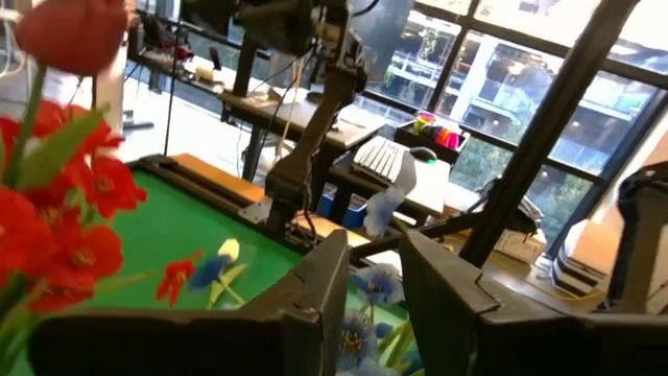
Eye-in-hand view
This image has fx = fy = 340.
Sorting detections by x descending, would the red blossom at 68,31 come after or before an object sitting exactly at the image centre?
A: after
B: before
A

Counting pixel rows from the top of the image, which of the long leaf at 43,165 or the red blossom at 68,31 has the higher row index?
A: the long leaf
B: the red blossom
A

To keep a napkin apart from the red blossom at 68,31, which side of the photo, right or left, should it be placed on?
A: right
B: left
A

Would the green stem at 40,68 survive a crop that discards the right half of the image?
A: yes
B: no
A

